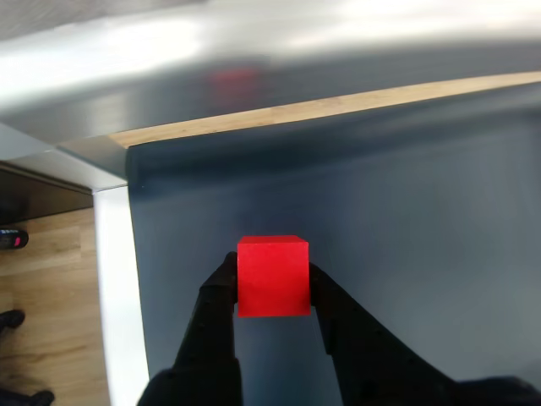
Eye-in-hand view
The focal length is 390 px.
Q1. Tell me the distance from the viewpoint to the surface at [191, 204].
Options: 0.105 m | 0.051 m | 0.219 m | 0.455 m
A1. 0.219 m

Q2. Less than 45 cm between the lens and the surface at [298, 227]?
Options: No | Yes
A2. Yes

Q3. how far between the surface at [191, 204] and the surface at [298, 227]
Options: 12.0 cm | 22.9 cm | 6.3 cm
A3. 6.3 cm

